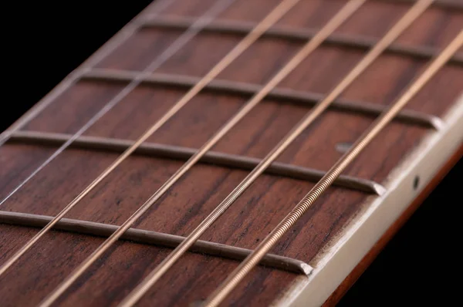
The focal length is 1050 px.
Check the length of the fret wire at (204, 159). I need it in centimeters.
4.7
